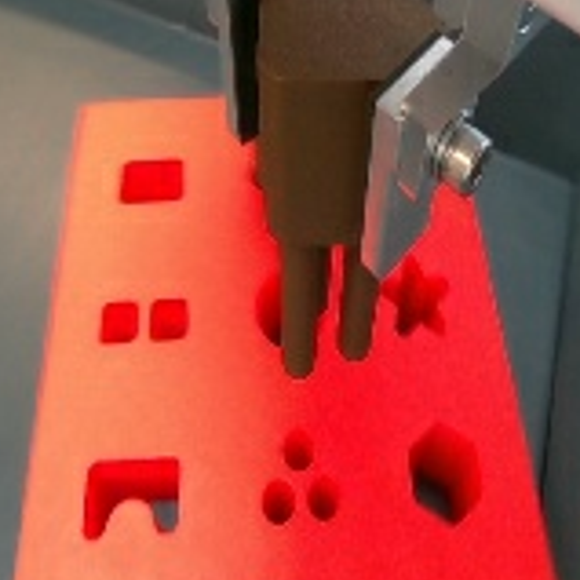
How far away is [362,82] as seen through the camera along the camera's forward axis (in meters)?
0.12

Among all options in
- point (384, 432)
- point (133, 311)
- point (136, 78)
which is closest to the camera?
point (384, 432)

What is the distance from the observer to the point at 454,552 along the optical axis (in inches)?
9.73

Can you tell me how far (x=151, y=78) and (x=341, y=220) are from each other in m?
0.33

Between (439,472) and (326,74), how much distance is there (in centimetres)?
22.1

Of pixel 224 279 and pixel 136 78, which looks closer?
pixel 224 279

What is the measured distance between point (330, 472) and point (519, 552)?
0.09 metres

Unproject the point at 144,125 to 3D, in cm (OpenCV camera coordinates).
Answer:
(-8.8, -7.4, 34.3)

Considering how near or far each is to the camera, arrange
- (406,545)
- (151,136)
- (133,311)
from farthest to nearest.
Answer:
1. (151,136)
2. (133,311)
3. (406,545)

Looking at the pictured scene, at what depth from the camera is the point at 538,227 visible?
0.38m

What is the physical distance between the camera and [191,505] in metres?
0.25

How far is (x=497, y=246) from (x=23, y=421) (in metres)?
0.30

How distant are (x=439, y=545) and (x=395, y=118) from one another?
0.18 m

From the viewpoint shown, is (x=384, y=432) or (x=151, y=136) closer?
(x=384, y=432)

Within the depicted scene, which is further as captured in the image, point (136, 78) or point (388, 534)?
point (136, 78)

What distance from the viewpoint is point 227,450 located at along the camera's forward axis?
263 millimetres

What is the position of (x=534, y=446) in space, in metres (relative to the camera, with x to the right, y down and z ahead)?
(0.138, 0.066, 0.319)

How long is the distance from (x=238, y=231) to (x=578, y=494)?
205 millimetres

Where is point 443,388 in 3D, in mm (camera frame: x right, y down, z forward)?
(75, 36, 278)

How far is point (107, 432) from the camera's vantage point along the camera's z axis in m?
0.27

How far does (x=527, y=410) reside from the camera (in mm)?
328

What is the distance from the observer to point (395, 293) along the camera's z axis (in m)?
0.31

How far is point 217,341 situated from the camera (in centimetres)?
28.5
